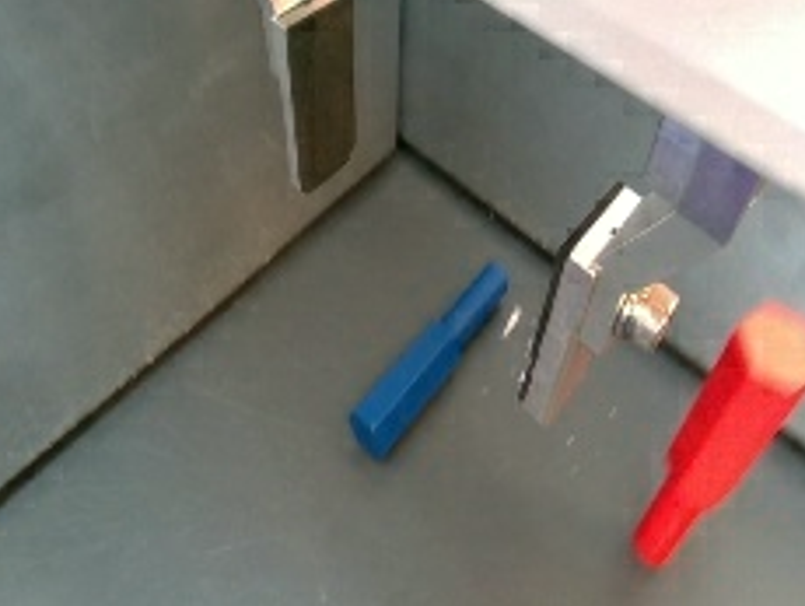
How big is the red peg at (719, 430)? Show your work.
Actual size ≈ 9.9 cm
Edge pixels: (633, 545), (803, 318)
Apparent size = √((803 − 633)² + (545 − 318)²) = 284 px
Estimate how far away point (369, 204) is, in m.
0.34
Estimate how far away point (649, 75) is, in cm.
6.7
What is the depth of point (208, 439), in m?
0.26
